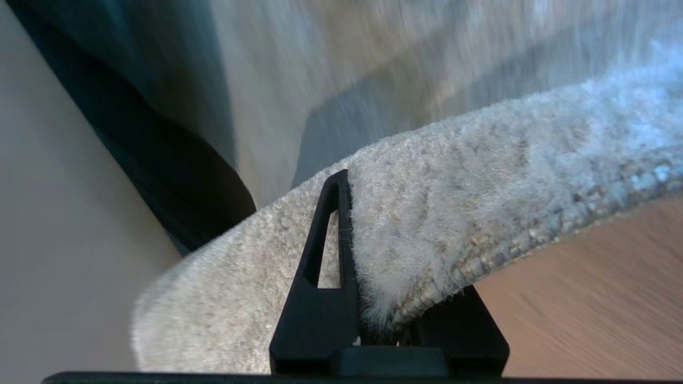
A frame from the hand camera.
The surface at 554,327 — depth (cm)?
23.3 centimeters
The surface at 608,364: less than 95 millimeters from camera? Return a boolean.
false
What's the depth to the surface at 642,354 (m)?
0.201 meters
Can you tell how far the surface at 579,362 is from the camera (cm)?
23.8 centimeters
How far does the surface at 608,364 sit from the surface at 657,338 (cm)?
4.4 centimeters
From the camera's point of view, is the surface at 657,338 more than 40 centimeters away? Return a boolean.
false
